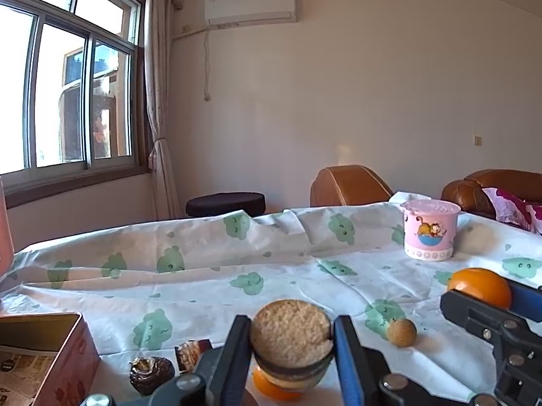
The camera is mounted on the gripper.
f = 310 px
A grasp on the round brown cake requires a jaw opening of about 30 mm.
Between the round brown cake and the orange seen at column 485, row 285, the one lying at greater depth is the orange.
